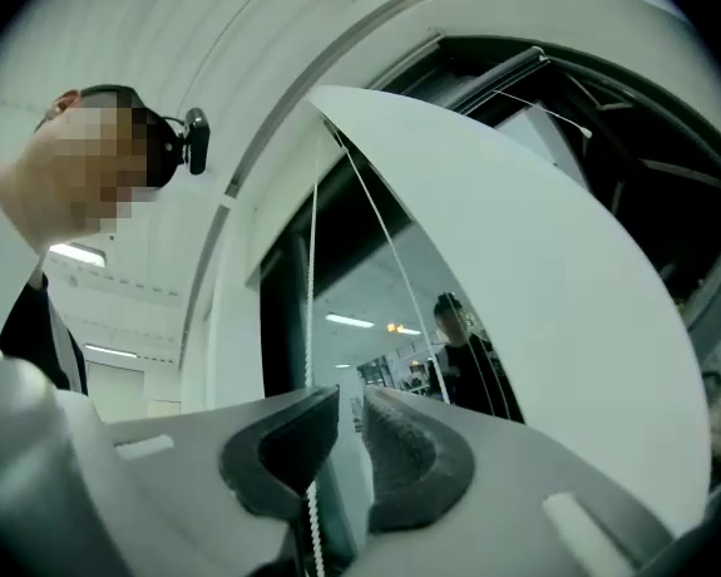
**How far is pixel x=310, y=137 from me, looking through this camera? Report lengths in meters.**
0.804 m.

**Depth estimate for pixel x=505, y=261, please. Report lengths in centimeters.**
8.5 cm.

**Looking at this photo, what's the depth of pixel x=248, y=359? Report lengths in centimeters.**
64.9 cm.

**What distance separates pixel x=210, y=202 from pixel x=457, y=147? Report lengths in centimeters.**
158.0 cm.

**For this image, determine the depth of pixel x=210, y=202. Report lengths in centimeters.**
107.1 cm.

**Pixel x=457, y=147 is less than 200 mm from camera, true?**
Yes.

